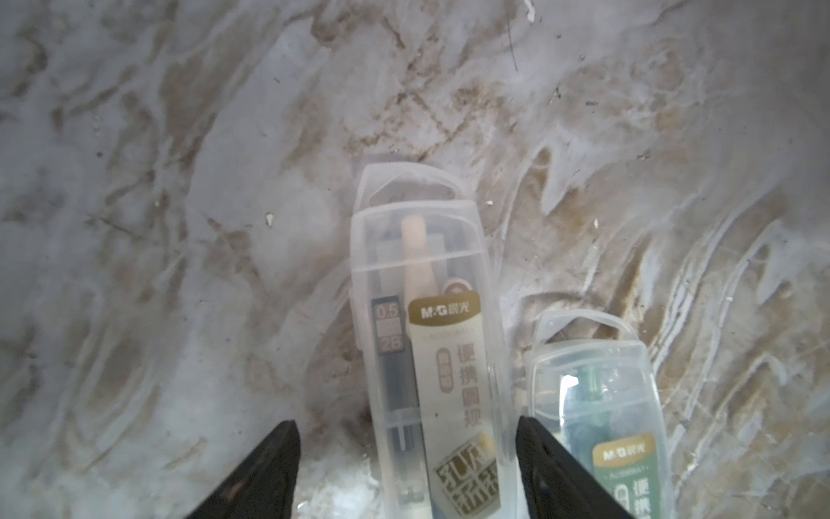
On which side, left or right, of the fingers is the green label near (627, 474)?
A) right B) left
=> A
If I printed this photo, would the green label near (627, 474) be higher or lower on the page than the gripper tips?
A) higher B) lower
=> B
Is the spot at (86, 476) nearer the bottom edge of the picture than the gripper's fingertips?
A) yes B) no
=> A
